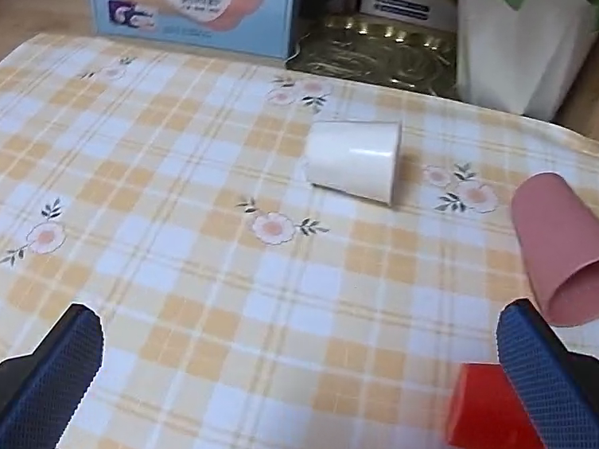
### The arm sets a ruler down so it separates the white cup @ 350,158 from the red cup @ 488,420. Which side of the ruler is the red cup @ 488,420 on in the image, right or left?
right

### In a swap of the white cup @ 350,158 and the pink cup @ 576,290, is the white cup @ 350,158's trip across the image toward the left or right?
right

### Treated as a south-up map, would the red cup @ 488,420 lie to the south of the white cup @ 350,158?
no

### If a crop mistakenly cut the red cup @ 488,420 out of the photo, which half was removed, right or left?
right

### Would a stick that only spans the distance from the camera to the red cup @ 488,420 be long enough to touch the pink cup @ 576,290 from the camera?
no

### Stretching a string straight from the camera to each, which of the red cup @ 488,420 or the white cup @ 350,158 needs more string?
the white cup

